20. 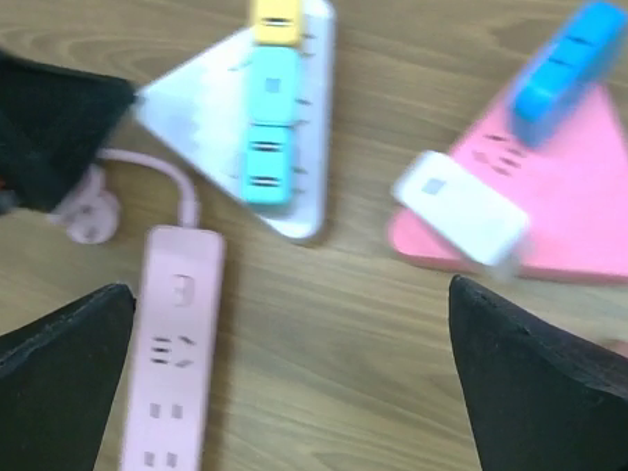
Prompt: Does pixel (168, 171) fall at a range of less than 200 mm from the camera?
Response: no

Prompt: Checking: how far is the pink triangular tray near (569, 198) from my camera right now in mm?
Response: 278 mm

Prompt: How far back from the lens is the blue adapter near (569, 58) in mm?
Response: 236 mm

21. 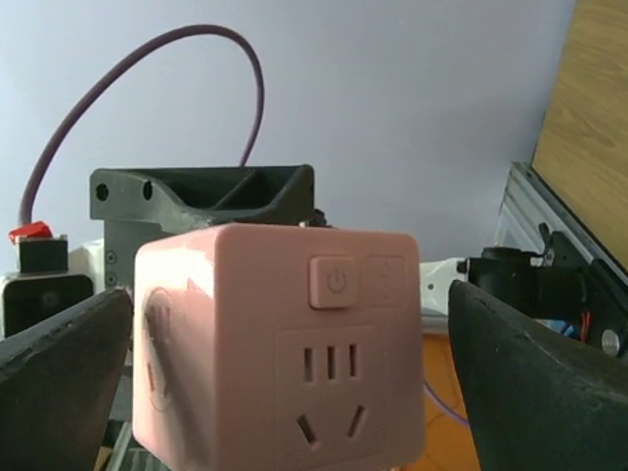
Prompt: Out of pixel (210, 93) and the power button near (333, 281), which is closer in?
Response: the power button near (333, 281)

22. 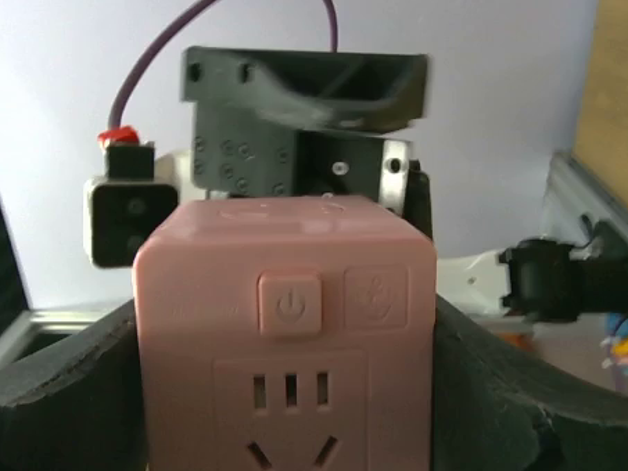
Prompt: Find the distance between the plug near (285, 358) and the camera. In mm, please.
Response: 108 mm

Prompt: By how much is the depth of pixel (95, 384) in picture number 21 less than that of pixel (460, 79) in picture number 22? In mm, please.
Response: 659 mm

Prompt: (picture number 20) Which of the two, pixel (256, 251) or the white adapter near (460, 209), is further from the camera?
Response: pixel (256, 251)

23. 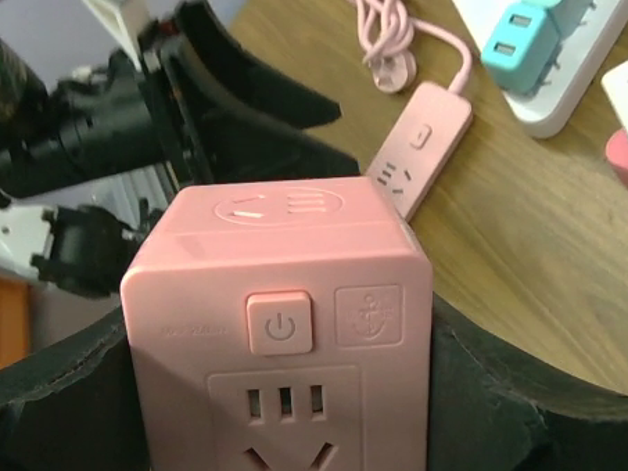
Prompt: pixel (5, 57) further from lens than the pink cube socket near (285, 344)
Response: yes

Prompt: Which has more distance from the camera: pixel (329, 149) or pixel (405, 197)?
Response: pixel (405, 197)

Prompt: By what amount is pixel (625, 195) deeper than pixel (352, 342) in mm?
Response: 219 mm

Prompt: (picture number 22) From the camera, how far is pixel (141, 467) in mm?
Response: 120 mm

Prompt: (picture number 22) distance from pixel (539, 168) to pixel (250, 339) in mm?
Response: 828 mm

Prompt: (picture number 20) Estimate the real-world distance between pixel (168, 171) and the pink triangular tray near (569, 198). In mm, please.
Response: 240 mm

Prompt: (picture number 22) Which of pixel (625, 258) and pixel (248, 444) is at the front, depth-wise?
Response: pixel (248, 444)

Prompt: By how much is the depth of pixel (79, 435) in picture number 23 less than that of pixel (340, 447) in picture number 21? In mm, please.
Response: 40 mm

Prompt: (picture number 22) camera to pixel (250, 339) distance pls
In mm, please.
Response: 107 mm

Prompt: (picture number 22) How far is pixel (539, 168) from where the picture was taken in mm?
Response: 842 mm

